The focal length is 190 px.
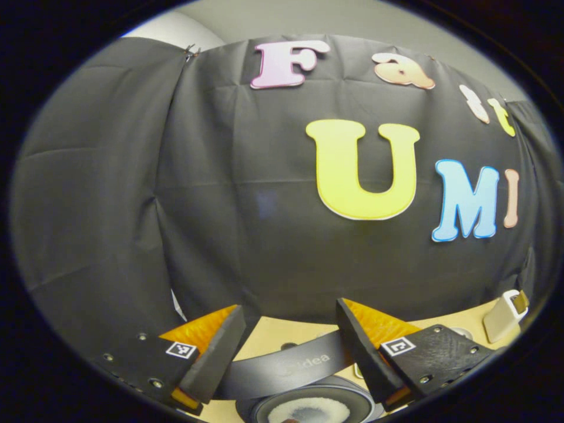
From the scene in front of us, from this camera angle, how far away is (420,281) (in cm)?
47.1

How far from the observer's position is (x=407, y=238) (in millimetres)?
473

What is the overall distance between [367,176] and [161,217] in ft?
2.244

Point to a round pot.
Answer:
(308, 408)

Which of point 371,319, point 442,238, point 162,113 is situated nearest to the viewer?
point 371,319

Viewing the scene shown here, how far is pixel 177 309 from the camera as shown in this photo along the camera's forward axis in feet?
2.005

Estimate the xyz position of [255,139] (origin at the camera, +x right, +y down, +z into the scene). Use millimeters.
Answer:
(-80, -247, 524)

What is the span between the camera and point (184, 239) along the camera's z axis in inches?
22.58

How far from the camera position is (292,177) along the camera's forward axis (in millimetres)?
517

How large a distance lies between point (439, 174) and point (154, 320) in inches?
44.76

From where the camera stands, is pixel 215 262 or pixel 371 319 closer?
pixel 371 319

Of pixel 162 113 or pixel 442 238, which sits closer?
pixel 442 238

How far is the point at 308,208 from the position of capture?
51.7 cm

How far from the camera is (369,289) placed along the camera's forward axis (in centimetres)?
50.7

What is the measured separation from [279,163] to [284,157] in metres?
0.023

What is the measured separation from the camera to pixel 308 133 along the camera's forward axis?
497mm

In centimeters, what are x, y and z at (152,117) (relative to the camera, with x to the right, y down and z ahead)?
(-48.2, -39.8, 48.0)

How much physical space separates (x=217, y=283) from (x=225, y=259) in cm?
12.3
